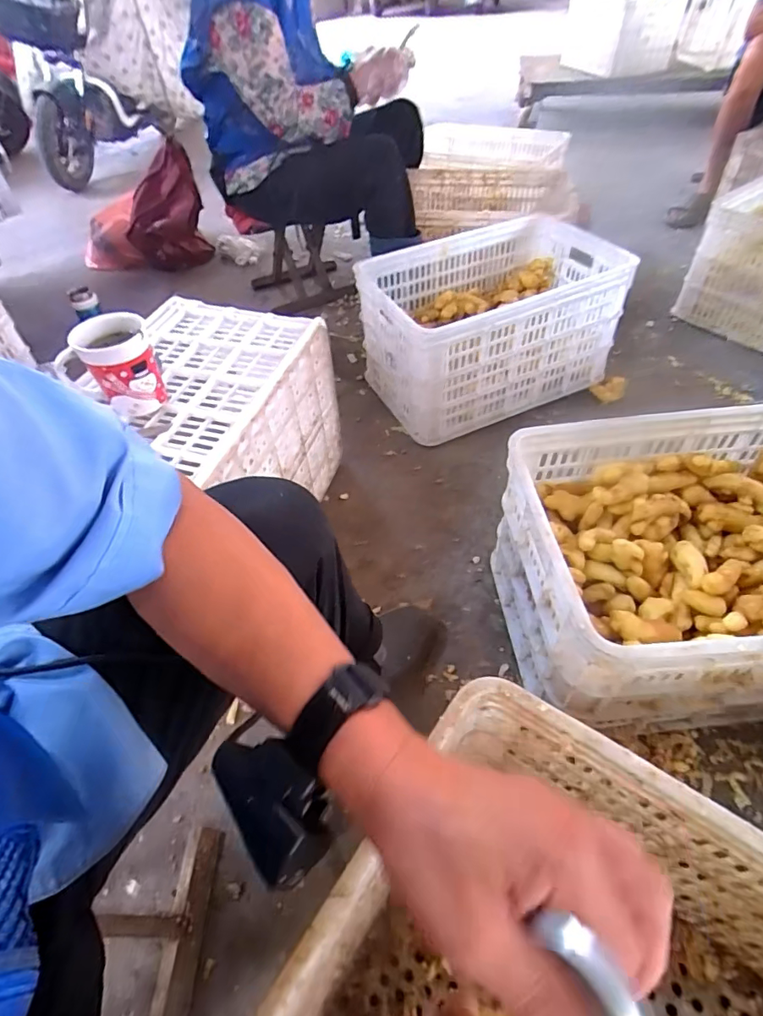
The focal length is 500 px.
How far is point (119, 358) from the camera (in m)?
0.630
